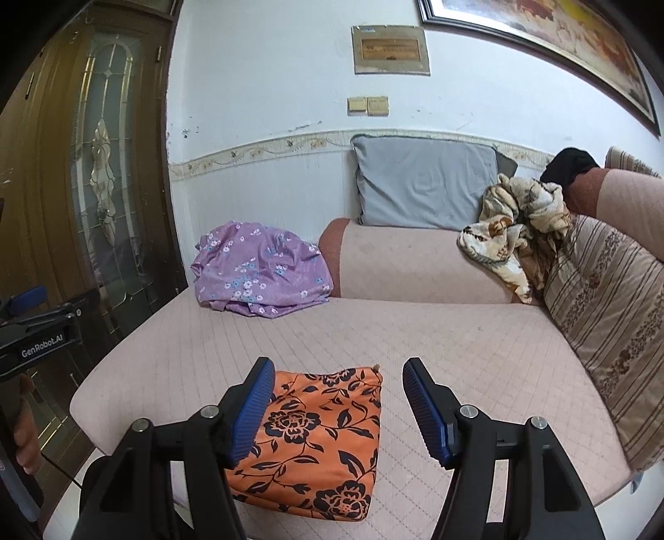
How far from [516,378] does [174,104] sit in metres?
1.60

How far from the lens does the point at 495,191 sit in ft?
2.16

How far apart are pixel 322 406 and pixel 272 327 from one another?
313 mm

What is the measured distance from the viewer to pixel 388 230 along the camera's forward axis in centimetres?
77.9

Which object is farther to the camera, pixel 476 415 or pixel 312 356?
pixel 312 356

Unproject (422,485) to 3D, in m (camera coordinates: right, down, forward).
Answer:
(0.111, 0.252, 0.241)

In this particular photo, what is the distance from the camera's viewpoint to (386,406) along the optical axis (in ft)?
1.24

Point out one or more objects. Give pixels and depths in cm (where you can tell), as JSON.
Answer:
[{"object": "brown door", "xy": [83, 175]}, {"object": "purple flowered cloth", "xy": [262, 270], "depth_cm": 71.1}, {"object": "beige patterned cloth", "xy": [515, 229], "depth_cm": 61.6}, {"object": "pink quilted sofa seat", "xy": [457, 349], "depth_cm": 49.1}, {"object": "folded orange cloth", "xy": [320, 440], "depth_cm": 27.7}, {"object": "grey cushion", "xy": [423, 183], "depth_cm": 74.7}]

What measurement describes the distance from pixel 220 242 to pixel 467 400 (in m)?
0.92

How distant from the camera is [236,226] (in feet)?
2.96

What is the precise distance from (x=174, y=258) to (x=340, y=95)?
1.03 meters

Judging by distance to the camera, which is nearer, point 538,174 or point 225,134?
point 538,174

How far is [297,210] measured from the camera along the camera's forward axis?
0.97 metres

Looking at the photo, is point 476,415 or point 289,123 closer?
point 476,415

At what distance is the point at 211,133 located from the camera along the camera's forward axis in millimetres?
881

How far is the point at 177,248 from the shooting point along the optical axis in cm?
104.7

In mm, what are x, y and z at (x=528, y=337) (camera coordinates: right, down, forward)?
(473, 118, 486)

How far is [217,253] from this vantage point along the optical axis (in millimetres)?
868
